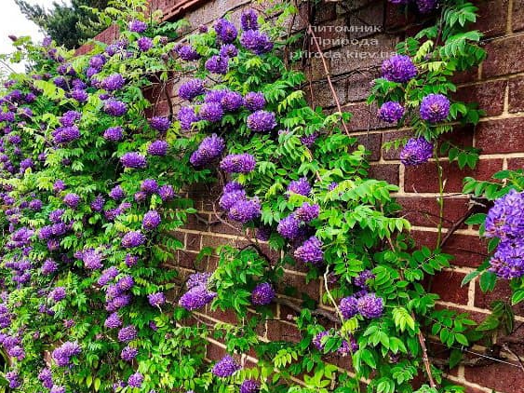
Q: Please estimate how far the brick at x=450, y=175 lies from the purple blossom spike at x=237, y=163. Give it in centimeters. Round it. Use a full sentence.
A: The actual distance between the brick at x=450, y=175 and the purple blossom spike at x=237, y=163 is close to 47 centimeters.
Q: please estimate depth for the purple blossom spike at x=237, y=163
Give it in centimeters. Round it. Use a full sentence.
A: In this image, the depth of the purple blossom spike at x=237, y=163 is roughly 142 centimeters.
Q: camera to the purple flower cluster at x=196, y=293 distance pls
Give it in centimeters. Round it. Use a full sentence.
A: In this image, the depth of the purple flower cluster at x=196, y=293 is roughly 151 centimeters.
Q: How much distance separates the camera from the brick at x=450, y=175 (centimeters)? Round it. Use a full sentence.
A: By my estimate, the brick at x=450, y=175 is 123 centimeters from the camera.
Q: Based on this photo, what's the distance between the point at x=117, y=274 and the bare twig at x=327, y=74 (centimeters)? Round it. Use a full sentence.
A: Measured in 3D, the distance from the point at x=117, y=274 to the bare twig at x=327, y=74 is 85 centimeters.
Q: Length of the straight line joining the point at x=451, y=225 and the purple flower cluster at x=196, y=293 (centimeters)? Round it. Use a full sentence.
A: The point at x=451, y=225 and the purple flower cluster at x=196, y=293 sit about 63 centimeters from each other.
